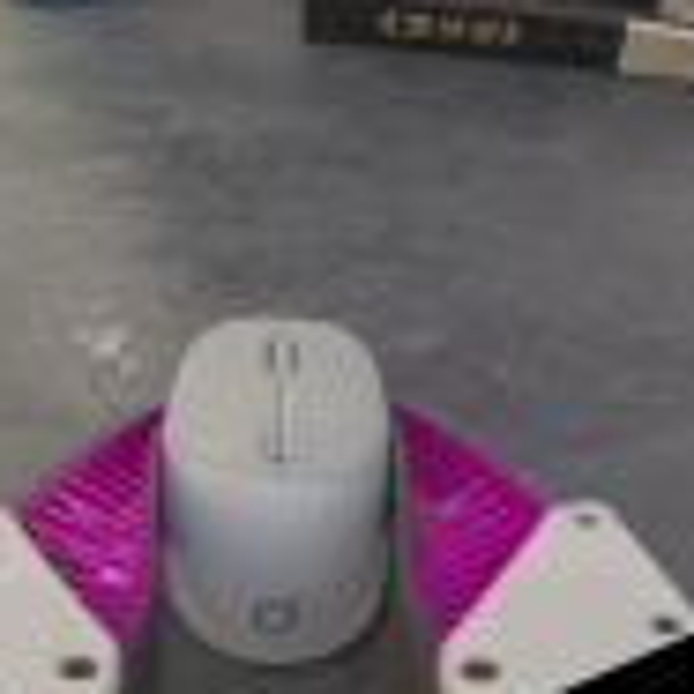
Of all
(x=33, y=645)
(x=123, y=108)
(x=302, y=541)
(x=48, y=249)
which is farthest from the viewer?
(x=123, y=108)

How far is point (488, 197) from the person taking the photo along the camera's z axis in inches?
10.39

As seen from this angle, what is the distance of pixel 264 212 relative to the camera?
252mm

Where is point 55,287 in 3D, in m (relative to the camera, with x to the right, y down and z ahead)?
(-0.108, -0.018, 0.227)

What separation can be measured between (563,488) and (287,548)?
0.111m

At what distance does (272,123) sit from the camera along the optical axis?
0.279 metres

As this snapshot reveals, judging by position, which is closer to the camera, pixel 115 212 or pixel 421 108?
pixel 115 212

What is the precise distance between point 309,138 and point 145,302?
4.16 inches

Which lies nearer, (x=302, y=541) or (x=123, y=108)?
(x=302, y=541)

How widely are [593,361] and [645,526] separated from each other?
2.57 inches

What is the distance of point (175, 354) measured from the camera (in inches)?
8.62

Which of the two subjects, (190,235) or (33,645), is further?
(190,235)

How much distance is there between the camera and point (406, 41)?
30.7 centimetres

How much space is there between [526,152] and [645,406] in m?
0.129

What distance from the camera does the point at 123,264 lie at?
235mm

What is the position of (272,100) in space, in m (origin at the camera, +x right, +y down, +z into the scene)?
(-0.034, -0.113, 0.287)

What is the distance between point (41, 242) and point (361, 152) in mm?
140

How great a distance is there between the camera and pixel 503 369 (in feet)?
0.740

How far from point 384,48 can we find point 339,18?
2.9 cm

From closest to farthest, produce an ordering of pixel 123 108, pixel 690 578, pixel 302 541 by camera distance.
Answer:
pixel 302 541 < pixel 690 578 < pixel 123 108

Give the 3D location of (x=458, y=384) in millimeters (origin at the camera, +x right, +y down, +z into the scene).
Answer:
(38, 14, 222)

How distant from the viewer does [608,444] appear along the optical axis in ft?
0.697

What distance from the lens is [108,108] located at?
276 mm
